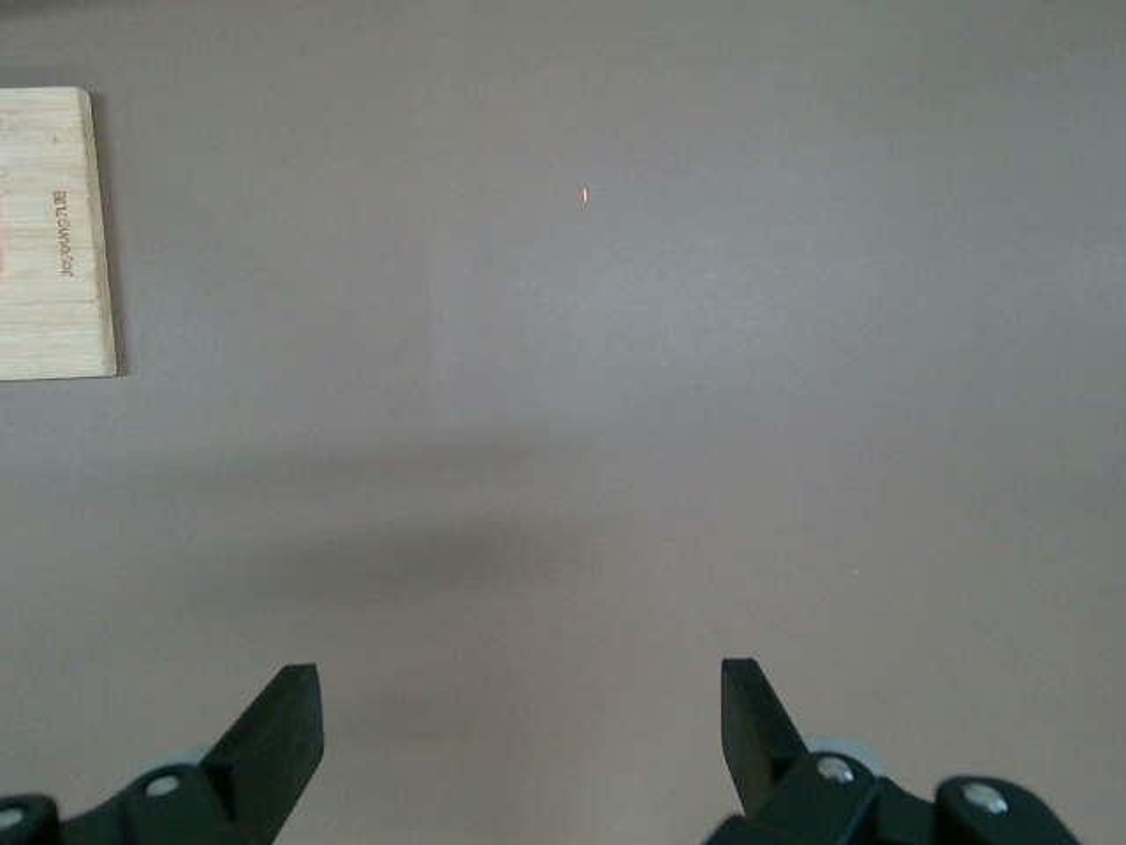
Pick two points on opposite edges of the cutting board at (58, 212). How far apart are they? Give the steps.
Physical size ≈ 23.7 cm
Edges: (58, 88), (58, 377)
Size in the image = 377 − 88 = 289 px
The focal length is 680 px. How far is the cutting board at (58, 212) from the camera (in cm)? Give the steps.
Distance from the camera = focal length × physical size ÷ size in the image = 680 × 23.7 ÷ 289 = 55.8 cm
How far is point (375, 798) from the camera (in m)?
0.63
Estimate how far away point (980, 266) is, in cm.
58.8
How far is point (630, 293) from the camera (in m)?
0.59
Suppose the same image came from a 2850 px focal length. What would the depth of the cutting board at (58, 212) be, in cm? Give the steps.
Distance from the camera = focal length × physical size ÷ size in the image = 2850 × 23.7 ÷ 289 = 233.7 cm
